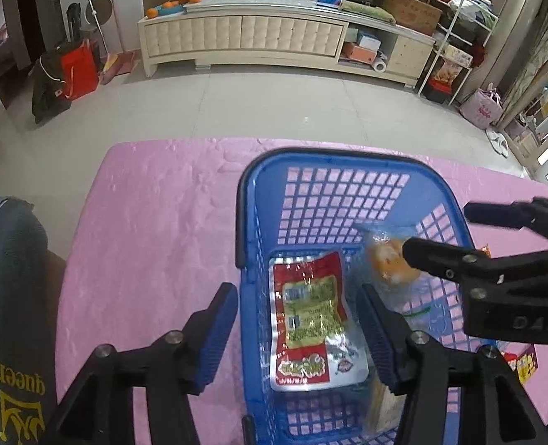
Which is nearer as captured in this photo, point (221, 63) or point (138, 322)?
point (138, 322)

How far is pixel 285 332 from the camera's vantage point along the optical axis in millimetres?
210

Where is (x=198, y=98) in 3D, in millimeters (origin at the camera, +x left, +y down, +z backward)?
(381, -604, -1107)

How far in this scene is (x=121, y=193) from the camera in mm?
304

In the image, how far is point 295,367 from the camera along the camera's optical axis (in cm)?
18.1

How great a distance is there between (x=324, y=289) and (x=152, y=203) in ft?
0.76

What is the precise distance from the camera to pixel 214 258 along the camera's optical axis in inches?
10.72

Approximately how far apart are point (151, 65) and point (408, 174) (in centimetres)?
155.7

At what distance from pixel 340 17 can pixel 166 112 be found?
3.326ft

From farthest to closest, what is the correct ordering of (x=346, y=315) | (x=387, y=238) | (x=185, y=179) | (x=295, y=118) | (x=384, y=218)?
(x=295, y=118) → (x=185, y=179) → (x=384, y=218) → (x=346, y=315) → (x=387, y=238)

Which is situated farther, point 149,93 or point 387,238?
point 149,93

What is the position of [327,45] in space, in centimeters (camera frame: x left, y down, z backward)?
(-27.5, -98.8, -115.2)

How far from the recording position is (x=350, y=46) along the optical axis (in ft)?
3.83

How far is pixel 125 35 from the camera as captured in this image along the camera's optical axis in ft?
3.80

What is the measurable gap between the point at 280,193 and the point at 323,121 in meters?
1.00

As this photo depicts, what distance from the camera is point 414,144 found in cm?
109.5

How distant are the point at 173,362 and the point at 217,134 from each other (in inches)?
40.48

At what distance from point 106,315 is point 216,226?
169 millimetres

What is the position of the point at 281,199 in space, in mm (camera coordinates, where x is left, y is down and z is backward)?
(-6, -19, -216)

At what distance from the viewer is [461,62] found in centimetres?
103.8

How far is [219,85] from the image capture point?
3.825ft

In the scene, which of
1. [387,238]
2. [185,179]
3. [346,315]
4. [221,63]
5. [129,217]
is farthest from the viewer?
[221,63]

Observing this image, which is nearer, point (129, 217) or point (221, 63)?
point (129, 217)
